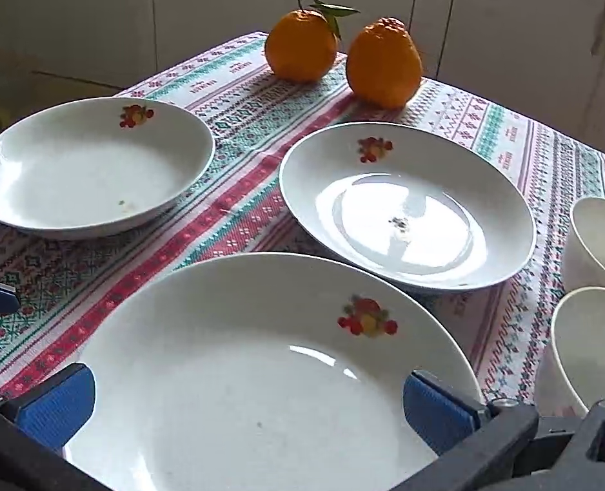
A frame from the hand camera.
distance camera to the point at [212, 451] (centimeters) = 19.9
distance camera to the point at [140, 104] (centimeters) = 38.2
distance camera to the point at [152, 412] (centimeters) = 20.7
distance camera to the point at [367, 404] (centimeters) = 22.4
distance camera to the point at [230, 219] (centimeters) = 32.7
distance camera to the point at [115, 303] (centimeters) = 25.7
